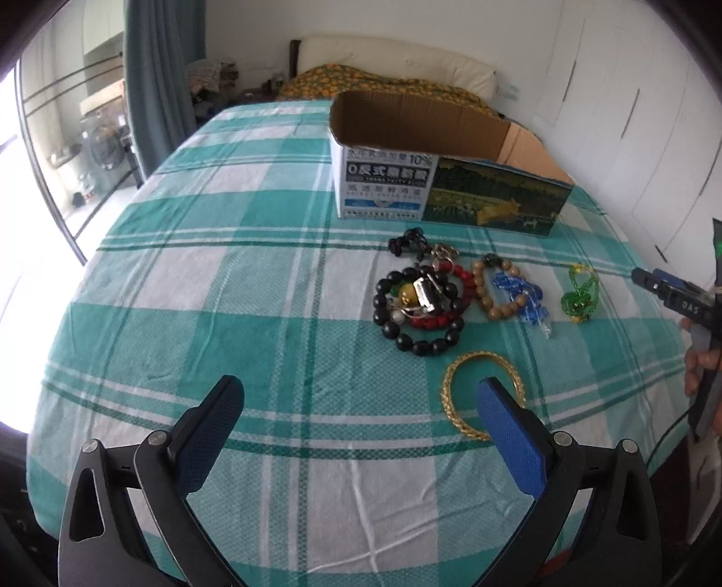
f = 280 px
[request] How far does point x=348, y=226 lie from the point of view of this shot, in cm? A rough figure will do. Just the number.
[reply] 27
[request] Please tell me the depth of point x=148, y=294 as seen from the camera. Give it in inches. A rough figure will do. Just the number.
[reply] 8
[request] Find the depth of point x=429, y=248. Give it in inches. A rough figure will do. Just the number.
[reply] 10
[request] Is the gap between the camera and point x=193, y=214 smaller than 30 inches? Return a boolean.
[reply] True
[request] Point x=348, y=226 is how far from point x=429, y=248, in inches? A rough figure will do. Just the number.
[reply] 3
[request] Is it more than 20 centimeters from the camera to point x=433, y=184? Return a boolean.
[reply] True
